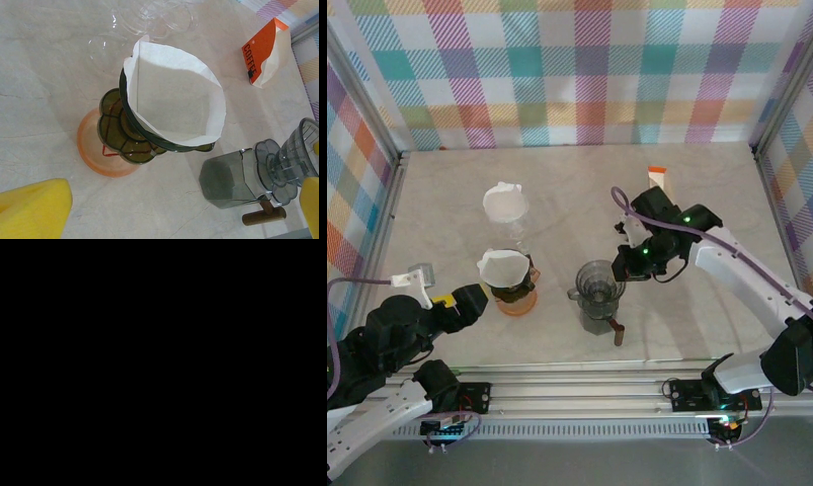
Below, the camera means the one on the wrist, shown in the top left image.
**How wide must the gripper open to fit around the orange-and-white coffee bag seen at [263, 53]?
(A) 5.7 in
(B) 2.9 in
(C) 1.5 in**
A

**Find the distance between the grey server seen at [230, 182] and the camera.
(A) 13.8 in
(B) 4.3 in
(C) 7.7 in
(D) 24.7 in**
A

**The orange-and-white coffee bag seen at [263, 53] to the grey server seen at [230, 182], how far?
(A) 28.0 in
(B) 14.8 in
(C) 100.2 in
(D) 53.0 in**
B

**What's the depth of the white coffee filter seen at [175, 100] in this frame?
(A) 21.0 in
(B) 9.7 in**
B

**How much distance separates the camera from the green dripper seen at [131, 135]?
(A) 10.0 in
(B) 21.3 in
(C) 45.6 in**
A

